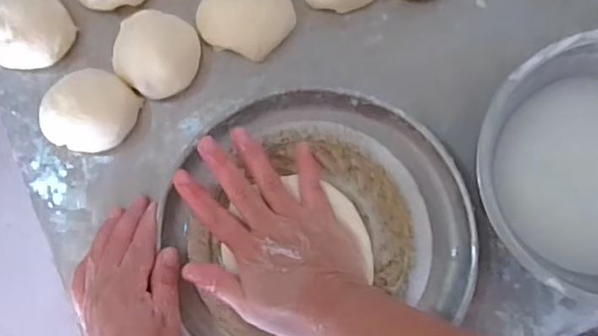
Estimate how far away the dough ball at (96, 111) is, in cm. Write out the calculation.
Edges: (38, 110), (140, 110)
Actual size ≈ 8.2 cm
Size in the image = 140 - 38 = 102 px
Focal length ≈ 610 px
Distance from the camera = focal length · actual size / size in the image = 610 · 8.2 / 102 = 49.0 cm
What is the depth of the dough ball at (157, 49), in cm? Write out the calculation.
Edges: (157, 10), (157, 100)
Actual size ≈ 7.3 cm
Size in the image = 100 - 10 = 90 px
Distance from the camera = focal length · actual size / size in the image = 610 · 7.3 / 90 = 49.5 cm
